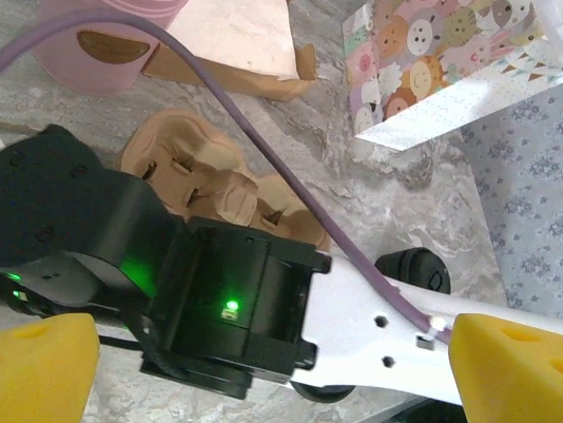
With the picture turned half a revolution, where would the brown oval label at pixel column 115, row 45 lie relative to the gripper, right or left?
right

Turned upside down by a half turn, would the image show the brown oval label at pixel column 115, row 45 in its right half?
yes

